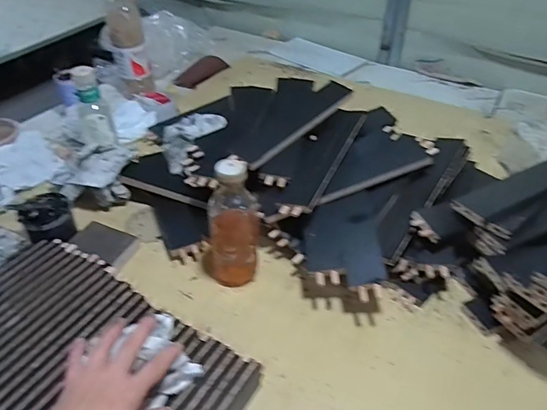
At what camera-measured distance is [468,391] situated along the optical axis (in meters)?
0.574

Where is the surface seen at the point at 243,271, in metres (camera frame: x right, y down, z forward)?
(-0.048, 0.107, 0.699)

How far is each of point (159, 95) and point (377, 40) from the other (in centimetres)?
72.6

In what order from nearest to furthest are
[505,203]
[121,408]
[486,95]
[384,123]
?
[121,408], [505,203], [384,123], [486,95]

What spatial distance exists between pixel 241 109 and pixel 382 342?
51.8 centimetres

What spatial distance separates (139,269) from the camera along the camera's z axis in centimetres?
69.0

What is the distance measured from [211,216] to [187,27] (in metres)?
0.916

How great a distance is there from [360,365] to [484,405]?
0.534ft

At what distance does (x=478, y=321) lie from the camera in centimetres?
64.5

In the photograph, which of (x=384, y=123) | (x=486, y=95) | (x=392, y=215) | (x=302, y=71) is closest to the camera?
(x=392, y=215)

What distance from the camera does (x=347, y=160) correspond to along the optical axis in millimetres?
748

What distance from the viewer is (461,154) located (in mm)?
764

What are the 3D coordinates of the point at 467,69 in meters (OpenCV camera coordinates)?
(0.565, -0.394, 1.264)

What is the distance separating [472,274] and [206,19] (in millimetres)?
1416

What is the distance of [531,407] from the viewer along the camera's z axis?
0.566m

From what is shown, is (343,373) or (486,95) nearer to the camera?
(343,373)

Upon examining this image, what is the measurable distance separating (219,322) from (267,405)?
5.42 inches

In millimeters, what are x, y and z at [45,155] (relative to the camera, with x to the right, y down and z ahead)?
(-527, -114, 1008)

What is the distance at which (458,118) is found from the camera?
1.139m

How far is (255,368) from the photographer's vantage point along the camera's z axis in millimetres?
528

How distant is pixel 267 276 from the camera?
708 millimetres

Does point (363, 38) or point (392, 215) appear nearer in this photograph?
point (392, 215)

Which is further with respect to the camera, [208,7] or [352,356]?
[208,7]
